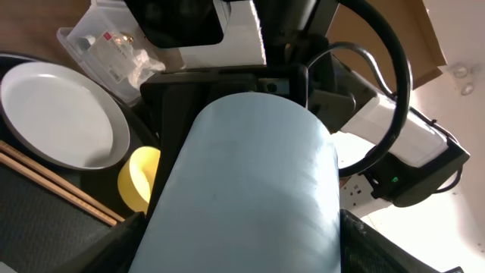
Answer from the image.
How far off is the white plate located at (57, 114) from whoever took this picture?
a: 184 mm
b: 364 mm
b: 364 mm
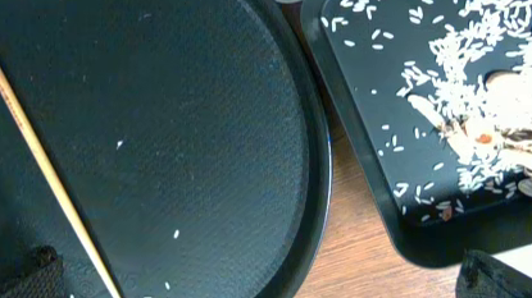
How far off is the shallow black tray located at (365, 81) from whoever took this picture?
a: 272 mm
b: 66 mm
c: 134 mm
a: 272 mm
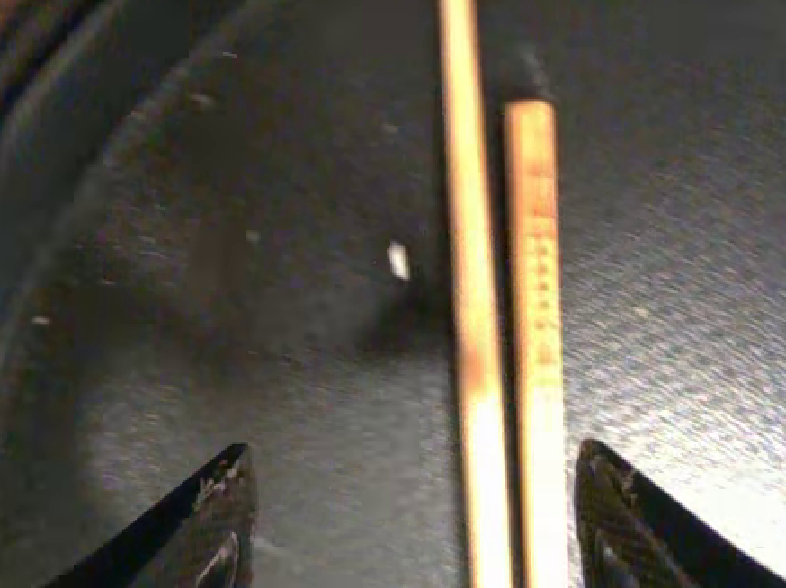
How far off is the finely textured black round tray located at (779, 267) from whoever took this picture?
a: 266 mm
b: 122 mm
b: 122 mm
